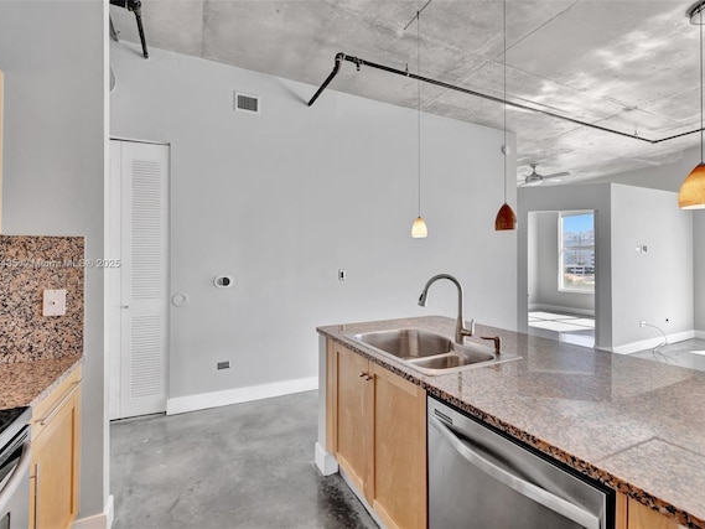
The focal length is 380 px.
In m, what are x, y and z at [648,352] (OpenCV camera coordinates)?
(4.73, 1.40, 6.02)

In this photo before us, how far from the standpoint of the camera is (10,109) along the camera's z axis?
1.81m

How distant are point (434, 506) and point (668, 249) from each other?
25.1ft

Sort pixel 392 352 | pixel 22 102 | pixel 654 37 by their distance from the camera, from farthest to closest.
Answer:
pixel 654 37 → pixel 392 352 → pixel 22 102

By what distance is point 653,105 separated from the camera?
474 centimetres

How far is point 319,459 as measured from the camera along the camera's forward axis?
2.56 meters

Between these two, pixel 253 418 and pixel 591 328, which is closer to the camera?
pixel 253 418

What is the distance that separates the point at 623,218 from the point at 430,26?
16.2ft

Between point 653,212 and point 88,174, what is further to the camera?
point 653,212

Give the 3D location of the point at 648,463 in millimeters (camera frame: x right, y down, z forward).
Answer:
(685, 461, 871)

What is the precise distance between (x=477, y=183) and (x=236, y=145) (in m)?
3.36

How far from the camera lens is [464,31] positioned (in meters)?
3.22

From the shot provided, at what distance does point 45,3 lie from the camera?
1.85m

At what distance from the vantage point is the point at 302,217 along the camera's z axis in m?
4.15

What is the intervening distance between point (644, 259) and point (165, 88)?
292 inches

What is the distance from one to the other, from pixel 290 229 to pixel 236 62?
5.59 ft

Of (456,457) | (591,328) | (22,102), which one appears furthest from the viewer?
(591,328)

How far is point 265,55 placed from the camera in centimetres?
360

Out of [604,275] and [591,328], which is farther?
[591,328]

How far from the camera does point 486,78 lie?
4.07 metres

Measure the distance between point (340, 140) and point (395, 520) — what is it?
3722 millimetres

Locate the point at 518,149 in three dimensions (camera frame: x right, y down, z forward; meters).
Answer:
(2.90, -2.01, 6.61)

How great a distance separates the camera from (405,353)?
252 centimetres
